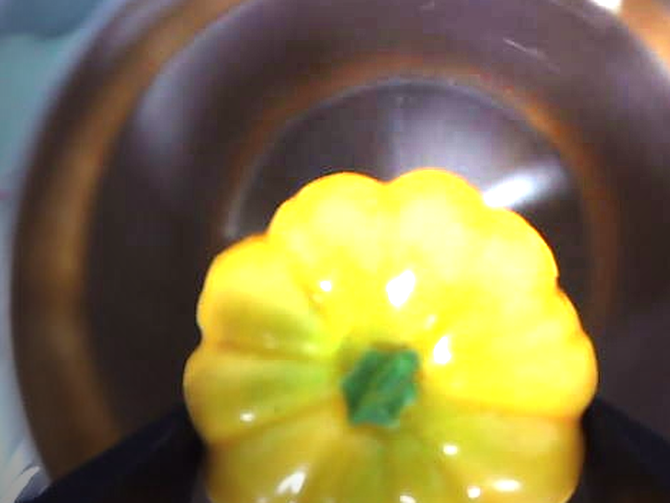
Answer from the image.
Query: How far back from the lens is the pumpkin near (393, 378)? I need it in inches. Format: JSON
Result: {"estimate_in": 3.8}
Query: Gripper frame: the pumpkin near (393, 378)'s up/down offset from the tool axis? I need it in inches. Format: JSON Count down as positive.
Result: {"down_in": -0.9}
